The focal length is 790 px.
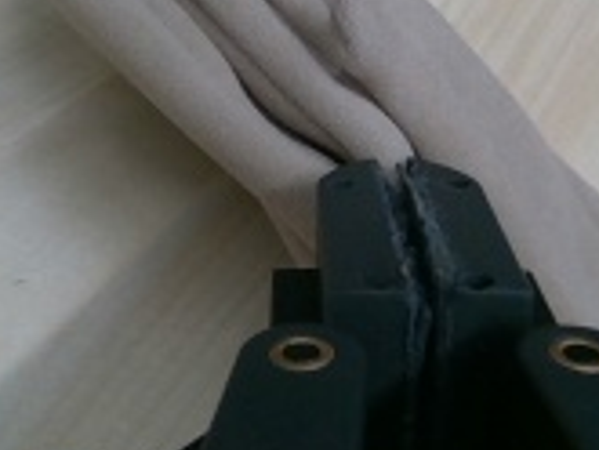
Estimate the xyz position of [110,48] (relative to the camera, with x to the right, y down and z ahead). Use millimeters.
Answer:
(-28, -26, 117)

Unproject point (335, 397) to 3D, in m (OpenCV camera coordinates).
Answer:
(0.003, 0.014, 0.066)

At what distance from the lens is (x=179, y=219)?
144mm

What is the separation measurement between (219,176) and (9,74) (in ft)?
0.142

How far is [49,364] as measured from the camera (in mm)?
128

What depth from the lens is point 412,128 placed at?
0.126 meters

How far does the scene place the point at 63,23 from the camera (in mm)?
154

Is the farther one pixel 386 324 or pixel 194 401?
pixel 194 401

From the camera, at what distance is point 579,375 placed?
0.225ft

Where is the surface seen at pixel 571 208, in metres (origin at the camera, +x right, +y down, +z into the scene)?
(0.056, -0.003, 0.160)

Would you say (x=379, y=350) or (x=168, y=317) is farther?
(x=168, y=317)

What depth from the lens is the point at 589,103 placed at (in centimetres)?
18.2

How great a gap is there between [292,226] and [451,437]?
0.151 feet

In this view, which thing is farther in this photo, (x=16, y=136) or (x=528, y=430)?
(x=16, y=136)

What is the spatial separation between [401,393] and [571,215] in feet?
0.300

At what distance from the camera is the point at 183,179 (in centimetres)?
14.7

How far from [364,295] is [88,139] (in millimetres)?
84

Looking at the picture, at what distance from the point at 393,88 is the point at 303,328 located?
2.37 inches

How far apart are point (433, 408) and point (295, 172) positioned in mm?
45

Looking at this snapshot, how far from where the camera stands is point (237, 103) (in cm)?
11.7

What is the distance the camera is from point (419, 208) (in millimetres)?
94
